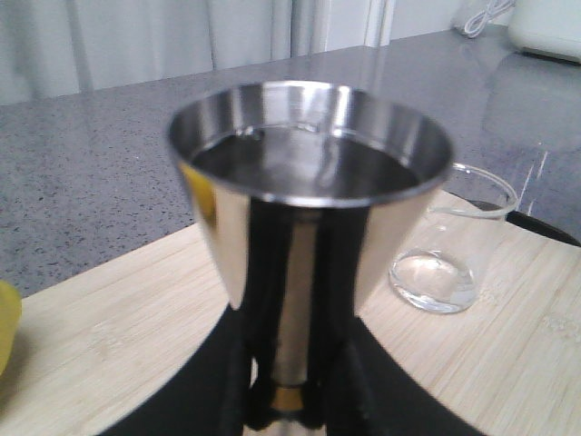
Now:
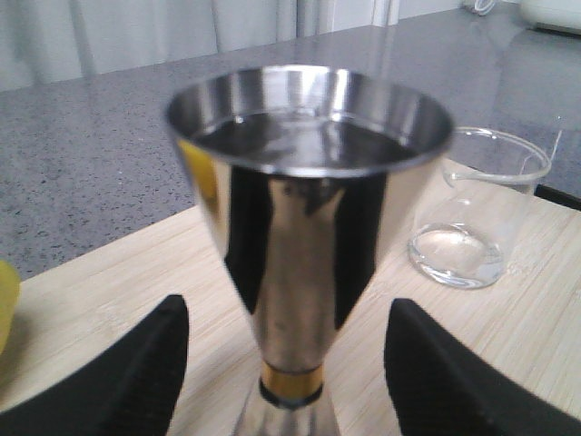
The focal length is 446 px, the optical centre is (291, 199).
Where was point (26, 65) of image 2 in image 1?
[25, 80]
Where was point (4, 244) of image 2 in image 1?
[3, 261]
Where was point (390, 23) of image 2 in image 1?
[382, 44]
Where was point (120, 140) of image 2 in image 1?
[116, 157]
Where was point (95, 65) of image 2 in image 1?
[93, 81]
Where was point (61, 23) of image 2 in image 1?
[61, 39]
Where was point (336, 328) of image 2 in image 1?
moved
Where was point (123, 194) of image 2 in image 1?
[118, 213]
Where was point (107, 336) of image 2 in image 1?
[101, 354]
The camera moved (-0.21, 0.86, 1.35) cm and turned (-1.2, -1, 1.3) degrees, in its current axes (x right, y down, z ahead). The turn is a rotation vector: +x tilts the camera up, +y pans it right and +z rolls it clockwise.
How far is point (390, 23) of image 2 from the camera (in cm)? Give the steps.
In image 1: (382, 44)
Lens distortion: small
With the camera's turn undone = (382, 44) rotated by (1.2, 1, -1.3) degrees = (387, 31)
Shift in y = 31 − 23 = 8 px, too small to triangulate
Depth by eye ≈ 85.9 cm
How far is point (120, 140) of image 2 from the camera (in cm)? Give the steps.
In image 1: (116, 157)
Lens distortion: small
With the camera's turn undone = (116, 157) rotated by (1.2, 1, -1.3) degrees = (124, 152)
Shift in y = 152 − 140 = 12 px
Pixels from centre = 152 − 199 = -47 px
Depth = (focal length × move down − pixels from centre × move ahead) / shift = (446 × 0.86 − (-47) × 1.35) / 12 = (383.56 − (-63.45)) / 12 = 447.01 / 12 = 37.3 cm
